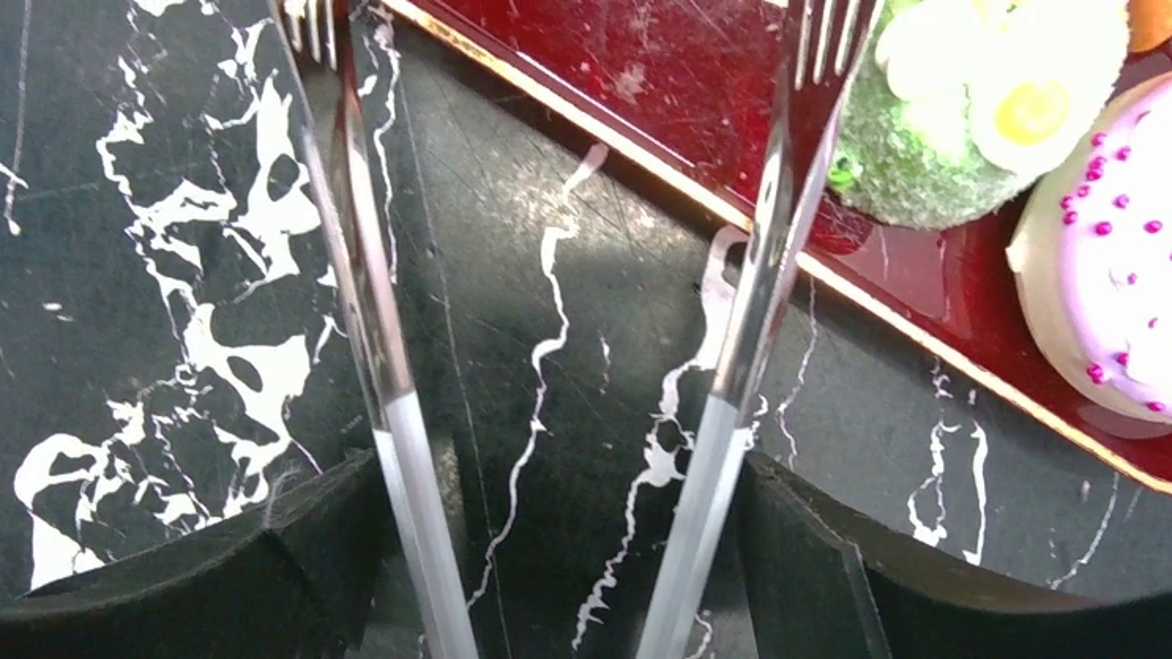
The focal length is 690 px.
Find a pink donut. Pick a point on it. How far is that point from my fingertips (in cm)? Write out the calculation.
Where the fingertips would meet: at (558, 466), depth ≈ 14.9 cm
Pink donut: at (1134, 253), depth ≈ 11.7 cm
Ahead = object depth - fingertip depth = 11.7 - 14.9 = -3.2 cm
Right of the fingertips ≈ 10.1 cm
Down from the fingertips ≈ -4.0 cm
Straight-line distance = √(ahead² + right² + down²) = √((-3.2)² + 10.1² + (-4.0)²) = 11.3 cm
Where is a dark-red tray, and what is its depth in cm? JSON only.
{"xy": [650, 70], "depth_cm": 13.8}
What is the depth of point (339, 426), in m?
0.152
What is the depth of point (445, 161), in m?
0.144
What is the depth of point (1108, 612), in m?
0.043
